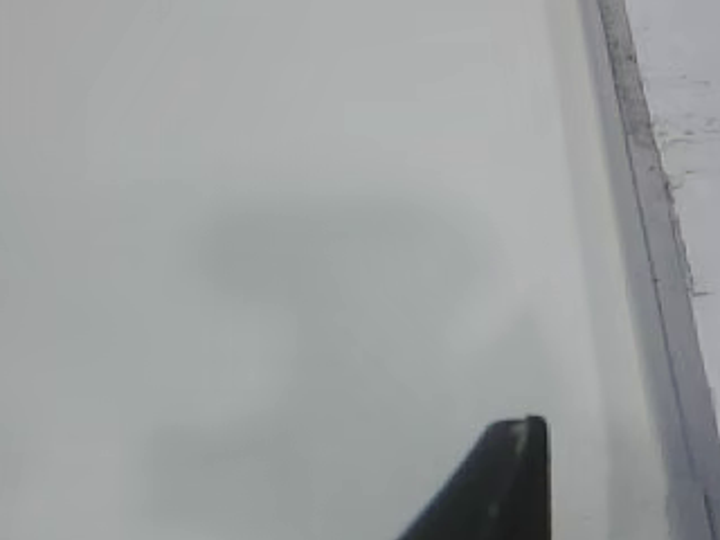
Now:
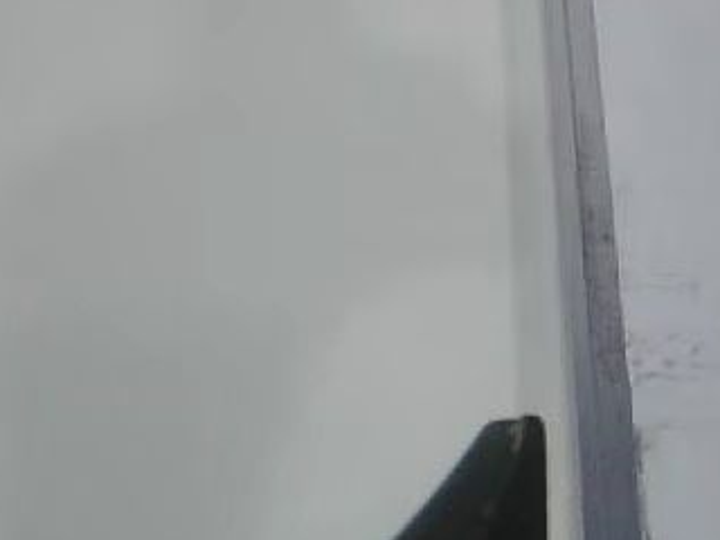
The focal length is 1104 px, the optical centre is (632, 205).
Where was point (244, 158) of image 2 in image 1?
[344, 45]
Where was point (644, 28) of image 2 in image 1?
out of view
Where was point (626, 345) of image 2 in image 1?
[653, 127]
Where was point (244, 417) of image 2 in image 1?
[360, 205]
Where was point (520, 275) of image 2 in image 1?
[565, 97]
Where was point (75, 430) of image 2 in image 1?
[235, 224]
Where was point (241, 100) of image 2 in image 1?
[339, 9]
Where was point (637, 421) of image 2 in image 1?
[667, 174]
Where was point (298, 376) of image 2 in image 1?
[399, 176]
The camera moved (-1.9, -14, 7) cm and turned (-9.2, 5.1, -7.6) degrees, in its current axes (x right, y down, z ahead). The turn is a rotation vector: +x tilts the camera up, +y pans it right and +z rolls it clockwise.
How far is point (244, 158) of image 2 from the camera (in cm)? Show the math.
Match in image 1: (344, 45)
Lens distortion: small
Without the rotation = (344, 45) rotated by (9.2, -5.1, 7.6) degrees = (260, -196)
Shift in y = -196 - 158 = -354 px
Pixels from centre = -196 - 205 = -401 px
Depth = (focal length · move down - pixels from centre · move ahead) / shift = (1104 · (-14) - (-401) · 7) / (-354) = (-15456 - (-2807)) / (-354) = -12649 / (-354) = 35.7 cm
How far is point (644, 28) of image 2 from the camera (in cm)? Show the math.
Match in image 1: out of view, so can't triangulate
Estimated depth ≈ 39.7 cm
